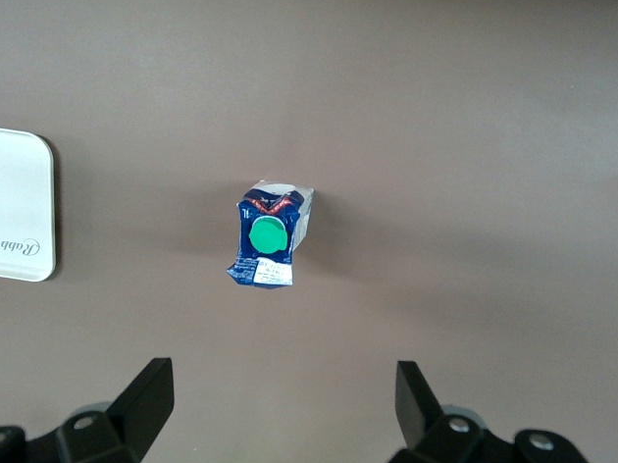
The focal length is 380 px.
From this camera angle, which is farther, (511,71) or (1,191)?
(1,191)

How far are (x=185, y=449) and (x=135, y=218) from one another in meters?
0.402

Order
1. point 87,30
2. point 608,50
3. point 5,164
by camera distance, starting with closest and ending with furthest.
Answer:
point 608,50, point 87,30, point 5,164

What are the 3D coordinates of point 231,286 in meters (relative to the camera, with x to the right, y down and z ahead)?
(-0.116, 0.082, 0.565)

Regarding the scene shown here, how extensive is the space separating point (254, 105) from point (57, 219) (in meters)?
0.341

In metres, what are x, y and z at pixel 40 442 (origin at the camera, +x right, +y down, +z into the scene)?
(-0.074, 0.058, 0.104)

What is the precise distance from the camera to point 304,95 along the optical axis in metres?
0.495

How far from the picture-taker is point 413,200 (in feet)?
1.675

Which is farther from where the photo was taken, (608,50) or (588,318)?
(588,318)

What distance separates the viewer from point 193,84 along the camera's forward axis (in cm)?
50.4

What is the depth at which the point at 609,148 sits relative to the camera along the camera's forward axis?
0.470 metres

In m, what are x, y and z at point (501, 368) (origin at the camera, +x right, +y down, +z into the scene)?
(0.284, 0.202, 0.551)

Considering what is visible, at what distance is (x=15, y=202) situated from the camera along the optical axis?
0.557m

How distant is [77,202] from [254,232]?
0.371m

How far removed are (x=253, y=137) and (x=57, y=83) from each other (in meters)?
0.279

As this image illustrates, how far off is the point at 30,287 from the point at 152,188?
10.37 inches

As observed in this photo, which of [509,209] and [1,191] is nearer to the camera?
[509,209]

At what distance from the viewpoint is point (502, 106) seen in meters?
0.471

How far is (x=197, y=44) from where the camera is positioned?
1.613ft

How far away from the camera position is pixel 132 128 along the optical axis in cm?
52.4

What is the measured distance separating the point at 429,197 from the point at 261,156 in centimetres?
23.3

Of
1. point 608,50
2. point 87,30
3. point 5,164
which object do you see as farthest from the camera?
point 5,164

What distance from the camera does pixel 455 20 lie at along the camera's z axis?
1.490 ft
